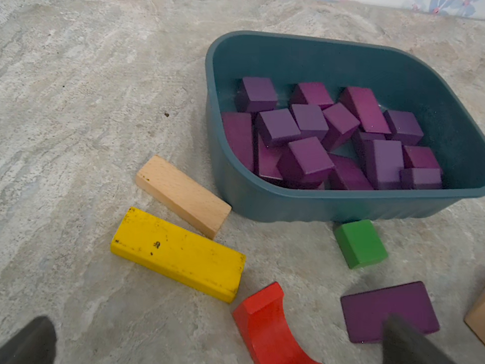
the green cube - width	32 mm
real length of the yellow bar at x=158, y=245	88 mm
